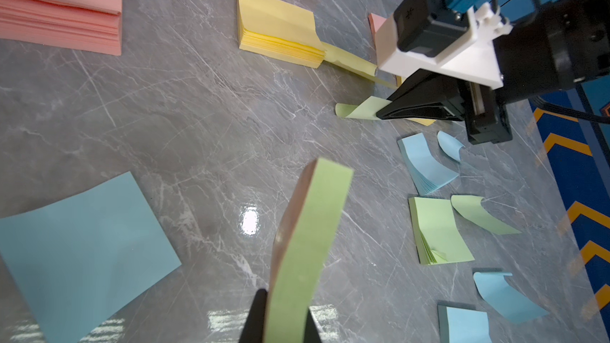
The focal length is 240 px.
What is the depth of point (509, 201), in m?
0.42
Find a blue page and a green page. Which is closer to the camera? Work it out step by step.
Blue page: at (87, 250), depth ~ 15.4 cm
Green page: at (446, 247), depth ~ 29.6 cm
Comparison: 15.4 < 29.6
Closer to the camera: blue page
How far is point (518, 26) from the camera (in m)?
0.17
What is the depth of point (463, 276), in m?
0.32
